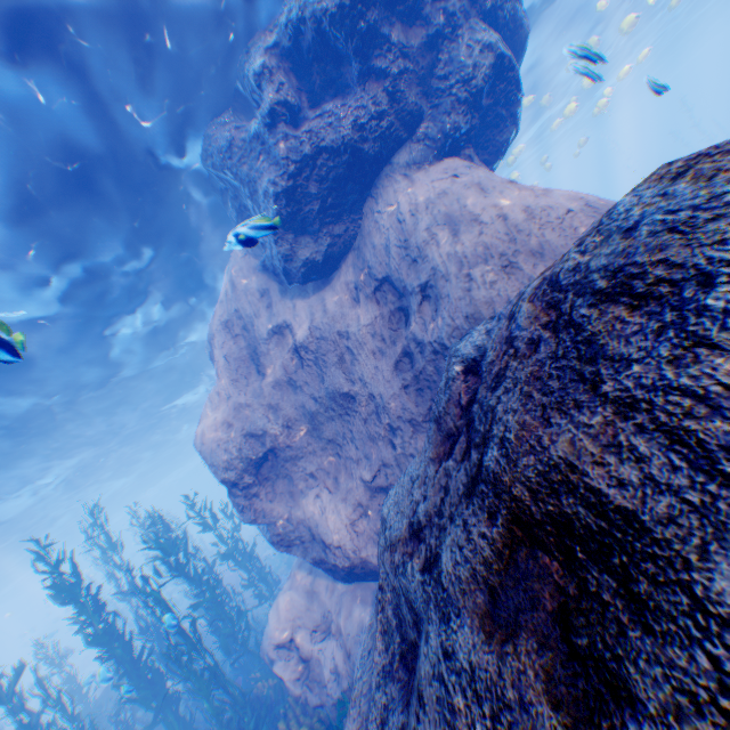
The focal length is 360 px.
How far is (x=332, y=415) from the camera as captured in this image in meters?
7.92

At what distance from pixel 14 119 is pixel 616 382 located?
918 cm

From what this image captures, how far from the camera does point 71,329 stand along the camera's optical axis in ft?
37.6

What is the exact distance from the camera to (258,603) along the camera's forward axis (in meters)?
12.7

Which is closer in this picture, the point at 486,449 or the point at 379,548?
the point at 486,449

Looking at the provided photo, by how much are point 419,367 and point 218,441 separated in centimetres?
493

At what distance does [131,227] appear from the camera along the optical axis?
965cm

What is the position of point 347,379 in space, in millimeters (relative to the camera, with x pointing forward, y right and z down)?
(7594, -368, 297)

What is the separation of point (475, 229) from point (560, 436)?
5034 millimetres

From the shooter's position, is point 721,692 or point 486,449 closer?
point 721,692

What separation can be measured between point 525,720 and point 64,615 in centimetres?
6892

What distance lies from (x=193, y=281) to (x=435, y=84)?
10.7 metres

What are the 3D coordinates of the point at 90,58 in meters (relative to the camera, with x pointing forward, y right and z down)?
(6.04, -4.54, -5.07)

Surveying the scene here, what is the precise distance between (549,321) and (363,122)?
6401 mm

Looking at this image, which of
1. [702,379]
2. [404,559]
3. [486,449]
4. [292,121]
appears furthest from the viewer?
[292,121]

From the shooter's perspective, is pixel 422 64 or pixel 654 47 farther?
pixel 654 47

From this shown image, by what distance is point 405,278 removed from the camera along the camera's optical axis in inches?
271

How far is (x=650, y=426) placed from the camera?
122cm

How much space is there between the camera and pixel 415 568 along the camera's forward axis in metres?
2.52

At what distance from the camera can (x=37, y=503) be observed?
931 inches

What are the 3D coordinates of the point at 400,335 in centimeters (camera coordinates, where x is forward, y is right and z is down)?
(695, 68, -55)

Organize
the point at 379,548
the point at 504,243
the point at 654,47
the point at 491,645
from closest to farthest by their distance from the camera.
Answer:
1. the point at 491,645
2. the point at 379,548
3. the point at 504,243
4. the point at 654,47

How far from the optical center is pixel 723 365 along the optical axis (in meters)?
1.10
